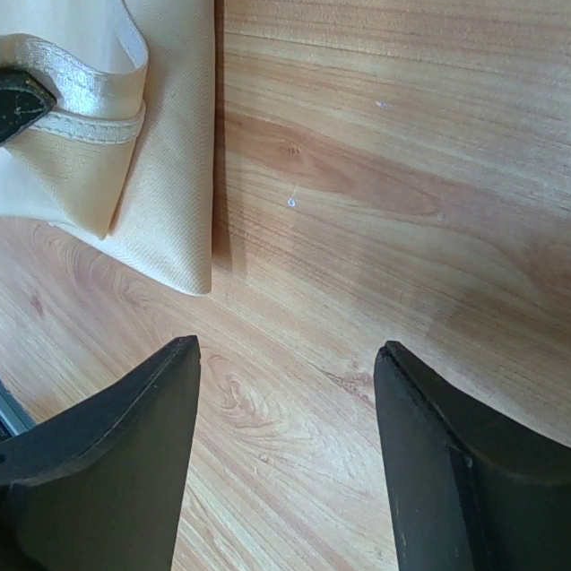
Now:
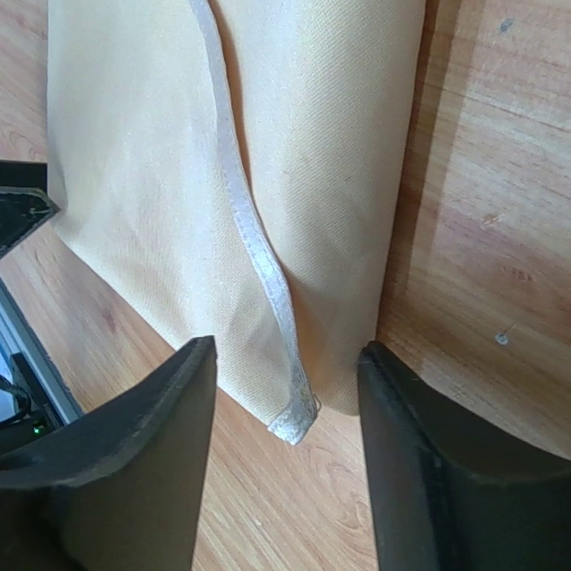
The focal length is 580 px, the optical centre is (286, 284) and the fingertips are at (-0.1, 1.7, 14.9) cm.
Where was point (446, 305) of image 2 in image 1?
[257, 190]
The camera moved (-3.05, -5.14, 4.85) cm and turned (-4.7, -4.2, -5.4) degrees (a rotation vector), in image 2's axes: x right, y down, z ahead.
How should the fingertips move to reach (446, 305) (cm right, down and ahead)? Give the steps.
In image 1: (257, 190)
Lens distortion: small
With the camera's turn undone = (257, 190) rotated by (4.7, 4.2, 5.4) degrees = (311, 140)
Disparity in y = 140 − 305 = -165 px
Pixels from centre = 140 − 284 = -144 px
Depth = (focal length × move down − pixels from centre × move ahead) ÷ disparity = (580 × (-5.14) − (-144) × 4.85) ÷ (-165) = (-2981.2 − (-698.4)) ÷ (-165) = -2282.8 ÷ (-165) = 13.8 cm
Right of the camera = (x − centre x) × depth ÷ focal length = (446 − 286) × 13.8 ÷ 580 = 3.8 cm
Down from the camera = (y − centre y) × depth ÷ focal length = (305 − 284) × 13.8 ÷ 580 = 0.5 cm
From the fingertips = (right, down, depth) − fingertips = (3.8, 0.5, 13.8) − (-0.1, 1.7, 14.9) = (3.9, -1.2, -1.1) cm
Would the fingertips close on that exact spot? maybe
